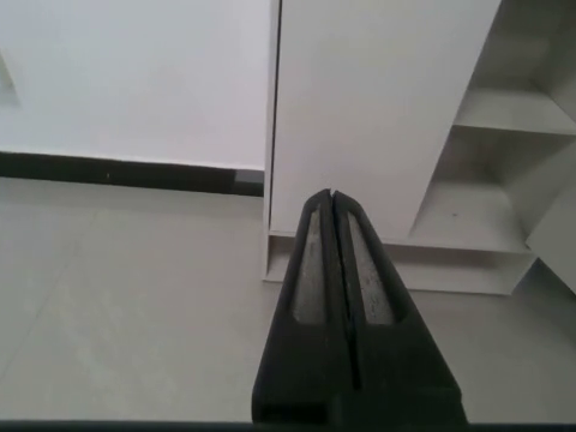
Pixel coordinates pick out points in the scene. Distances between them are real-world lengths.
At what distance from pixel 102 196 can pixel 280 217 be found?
0.405 m

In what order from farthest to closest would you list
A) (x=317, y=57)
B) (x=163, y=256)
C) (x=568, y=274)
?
(x=163, y=256)
(x=568, y=274)
(x=317, y=57)

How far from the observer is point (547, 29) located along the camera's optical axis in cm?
55.1

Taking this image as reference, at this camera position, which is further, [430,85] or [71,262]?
[71,262]

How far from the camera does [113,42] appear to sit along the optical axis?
0.614 m

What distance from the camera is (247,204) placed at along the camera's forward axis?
76.9 cm

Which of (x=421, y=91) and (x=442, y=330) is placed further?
(x=442, y=330)

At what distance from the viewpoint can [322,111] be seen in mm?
437

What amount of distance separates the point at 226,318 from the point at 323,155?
294 mm

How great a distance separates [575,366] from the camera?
59.3 centimetres

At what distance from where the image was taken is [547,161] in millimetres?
558

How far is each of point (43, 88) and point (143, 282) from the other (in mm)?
369

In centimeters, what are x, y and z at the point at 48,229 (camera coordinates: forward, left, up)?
(68.8, 42.0, -2.4)

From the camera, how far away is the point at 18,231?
68.1 cm

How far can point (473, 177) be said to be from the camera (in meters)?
0.689

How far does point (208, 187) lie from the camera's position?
0.777m

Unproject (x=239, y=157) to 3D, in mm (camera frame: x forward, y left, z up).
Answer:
(741, 93, 110)

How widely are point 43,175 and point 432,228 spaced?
2.363 ft

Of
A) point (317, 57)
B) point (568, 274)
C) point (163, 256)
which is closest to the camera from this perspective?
point (317, 57)

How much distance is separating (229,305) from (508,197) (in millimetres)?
499

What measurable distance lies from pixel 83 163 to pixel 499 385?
80.5cm

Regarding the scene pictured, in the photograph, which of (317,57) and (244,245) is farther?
(244,245)

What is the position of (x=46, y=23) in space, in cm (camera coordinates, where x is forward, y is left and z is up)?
(59.9, 36.7, 29.3)
